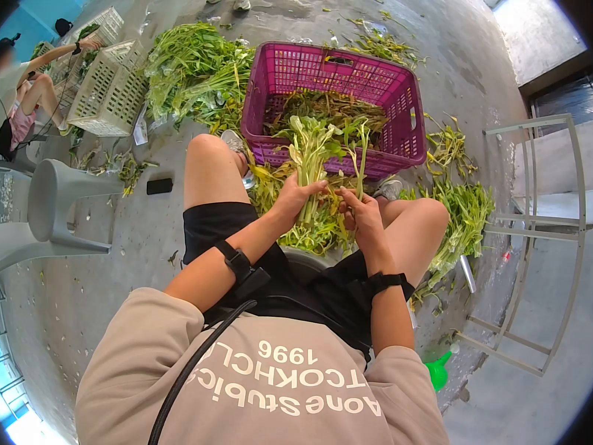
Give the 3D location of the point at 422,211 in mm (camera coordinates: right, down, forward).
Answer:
(294, -27, 473)

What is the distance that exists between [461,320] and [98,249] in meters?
2.210

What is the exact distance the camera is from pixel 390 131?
36.62 inches

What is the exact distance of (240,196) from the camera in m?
0.473

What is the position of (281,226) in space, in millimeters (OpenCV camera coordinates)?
(-28, 7, 434)

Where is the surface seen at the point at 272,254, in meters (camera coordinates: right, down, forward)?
(-0.054, 0.071, 0.507)

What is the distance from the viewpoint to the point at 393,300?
1.256 ft

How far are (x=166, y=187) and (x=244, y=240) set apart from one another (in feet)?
2.630

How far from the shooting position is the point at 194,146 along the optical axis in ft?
1.419

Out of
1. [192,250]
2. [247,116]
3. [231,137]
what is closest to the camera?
[192,250]

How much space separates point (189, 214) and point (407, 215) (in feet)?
1.627

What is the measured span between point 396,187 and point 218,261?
0.888 m

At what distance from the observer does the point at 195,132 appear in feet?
3.162

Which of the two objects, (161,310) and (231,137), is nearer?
(161,310)

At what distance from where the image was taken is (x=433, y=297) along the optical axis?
1.055 meters

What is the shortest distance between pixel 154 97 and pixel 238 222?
906 mm

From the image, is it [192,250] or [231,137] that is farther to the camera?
[231,137]

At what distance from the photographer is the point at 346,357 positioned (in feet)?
0.999

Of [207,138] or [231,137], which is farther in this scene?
[231,137]

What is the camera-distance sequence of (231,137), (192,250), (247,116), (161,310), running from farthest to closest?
(231,137)
(247,116)
(192,250)
(161,310)

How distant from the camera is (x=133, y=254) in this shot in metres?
0.940

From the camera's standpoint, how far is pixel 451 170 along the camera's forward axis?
1083 millimetres

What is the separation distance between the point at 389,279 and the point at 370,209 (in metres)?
0.140
